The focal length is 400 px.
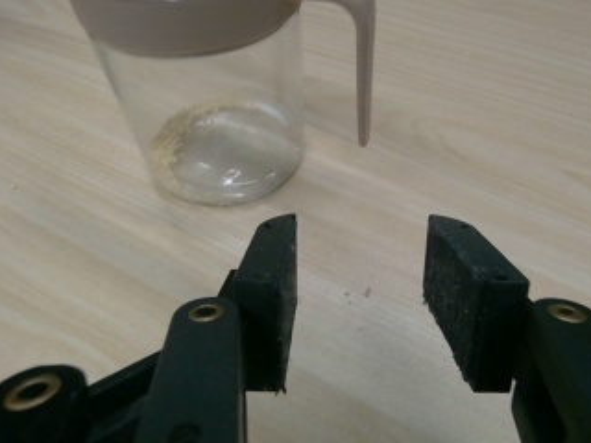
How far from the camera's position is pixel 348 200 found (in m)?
0.190

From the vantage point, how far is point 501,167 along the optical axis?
200mm

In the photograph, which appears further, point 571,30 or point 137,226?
point 571,30

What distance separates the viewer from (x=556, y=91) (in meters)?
0.238

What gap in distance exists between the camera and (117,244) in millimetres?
180

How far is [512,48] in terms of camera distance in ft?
0.878

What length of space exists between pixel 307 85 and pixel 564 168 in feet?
0.498

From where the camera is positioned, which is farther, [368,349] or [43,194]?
[43,194]

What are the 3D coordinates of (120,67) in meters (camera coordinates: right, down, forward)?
(-0.058, -0.052, 0.139)

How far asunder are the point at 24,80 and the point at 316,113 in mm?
181

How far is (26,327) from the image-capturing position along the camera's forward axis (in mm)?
159

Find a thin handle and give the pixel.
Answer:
[362,63]

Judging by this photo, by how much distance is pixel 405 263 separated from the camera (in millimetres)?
168

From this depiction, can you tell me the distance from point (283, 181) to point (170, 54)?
82 millimetres

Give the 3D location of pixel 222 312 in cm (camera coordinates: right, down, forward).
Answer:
(-1.2, 1.6, 7.1)

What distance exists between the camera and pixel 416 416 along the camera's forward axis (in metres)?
0.132

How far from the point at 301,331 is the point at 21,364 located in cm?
10.0

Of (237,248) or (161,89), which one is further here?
(237,248)
